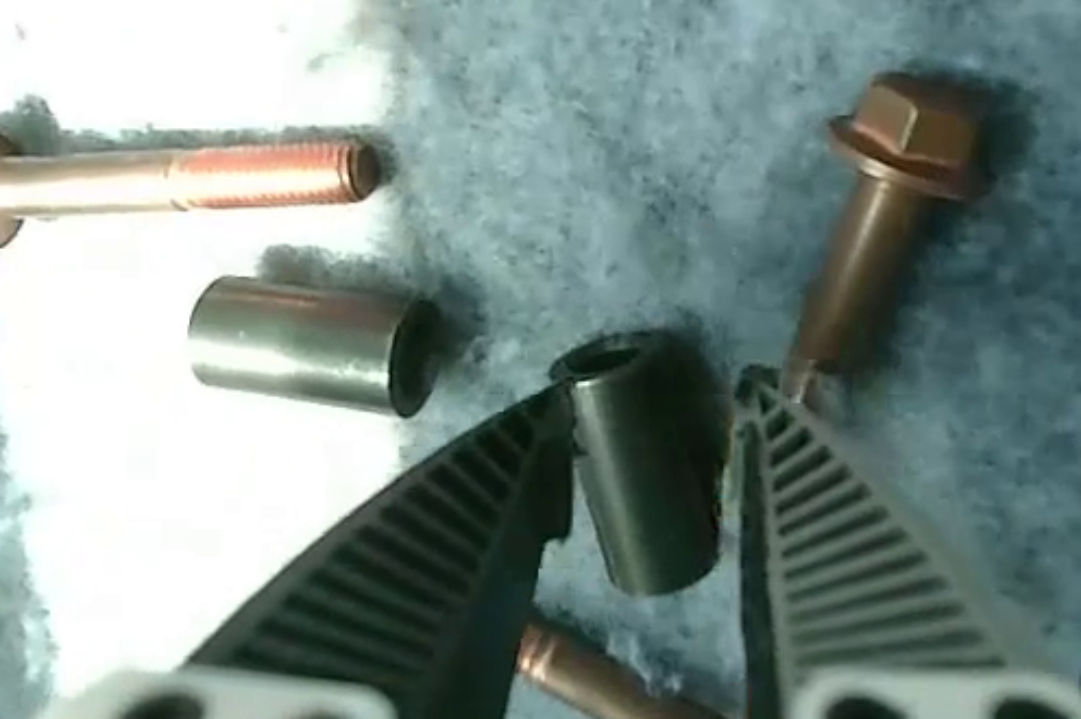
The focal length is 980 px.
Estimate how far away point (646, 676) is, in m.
0.157
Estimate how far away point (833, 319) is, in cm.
12.8
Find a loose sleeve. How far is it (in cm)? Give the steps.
Position in the image: (314, 347)
Opposite edges: (191, 321), (438, 362)
Span in pixels = √((438 - 191)² + (362 - 321)²) = 250 px
True span ≈ 3.6 cm
Distance = focal length · true span / span in pixels = 980 · 3.6 / 250 = 14.1 cm
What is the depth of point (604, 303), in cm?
14.3
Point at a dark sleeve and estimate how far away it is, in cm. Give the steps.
Position in the image: (648, 484)
Opposite edges: (623, 334), (688, 587)
Span in pixels = √((688 - 623)² + (587 - 334)²) = 261 px
True span ≈ 3.6 cm
Distance = focal length · true span / span in pixels = 980 · 3.6 / 261 = 13.5 cm
